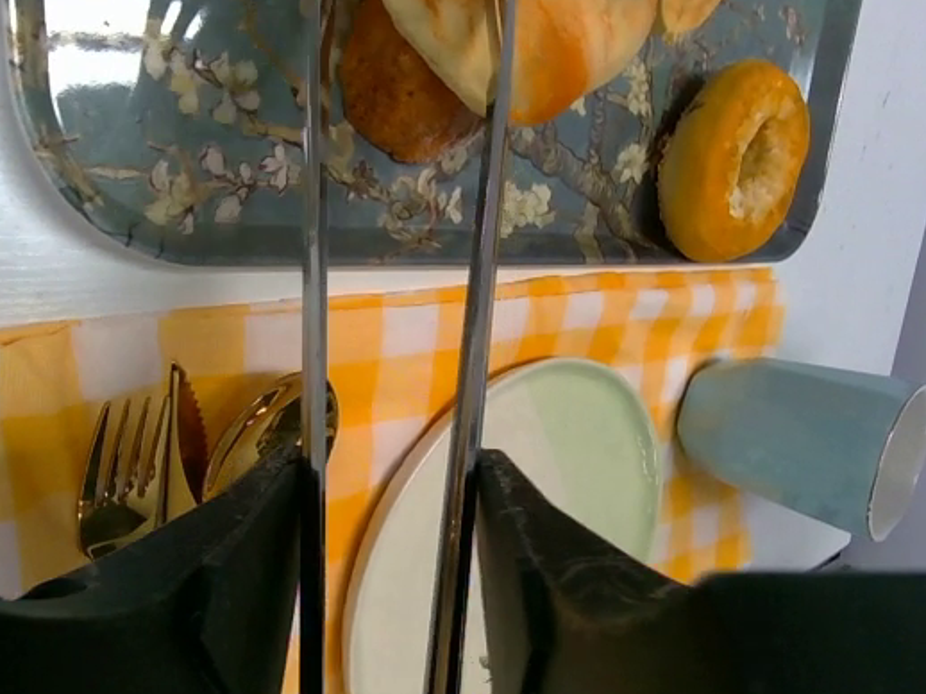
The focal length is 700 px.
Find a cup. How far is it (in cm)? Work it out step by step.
Location: (824, 440)
Edge pixels: (685, 392), (919, 470)
Span in the image = √((919 − 685)² + (470 − 392)²) = 247 px
Physical span ≈ 13.0 cm
Distance = focal length × physical span / span in the image = 700 × 13.0 / 247 = 36.8 cm
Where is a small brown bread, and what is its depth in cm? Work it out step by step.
Location: (399, 104)
Edge pixels: (348, 36), (441, 154)
Span in the image = √((441 − 348)² + (154 − 36)²) = 150 px
Physical span ≈ 4.7 cm
Distance = focal length × physical span / span in the image = 700 × 4.7 / 150 = 21.9 cm
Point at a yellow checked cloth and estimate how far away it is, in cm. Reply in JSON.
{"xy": [33, 385], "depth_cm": 17.6}
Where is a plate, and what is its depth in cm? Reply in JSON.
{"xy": [569, 421], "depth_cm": 33.3}
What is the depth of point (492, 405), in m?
0.296
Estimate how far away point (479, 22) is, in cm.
19.5
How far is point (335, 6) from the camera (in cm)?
21.5
